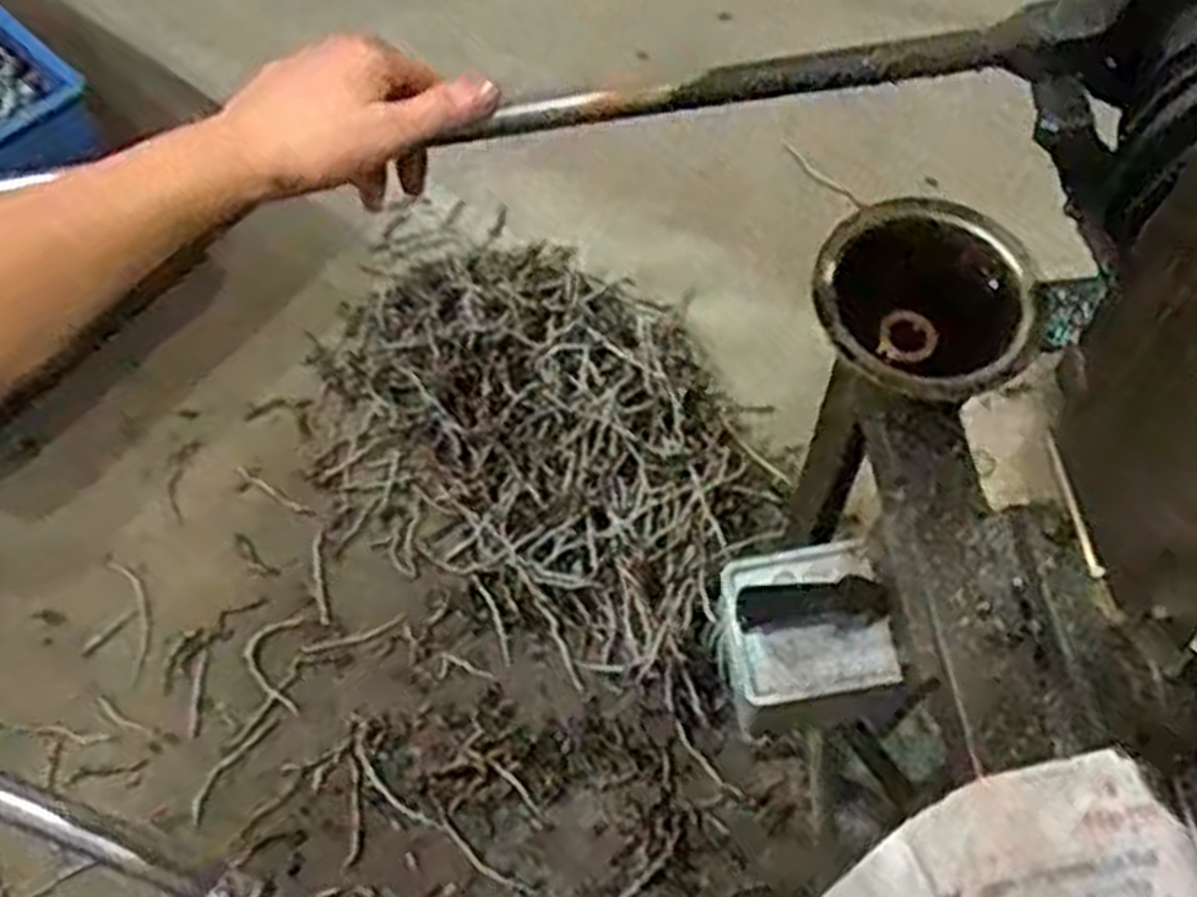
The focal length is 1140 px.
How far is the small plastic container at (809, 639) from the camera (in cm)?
66.0
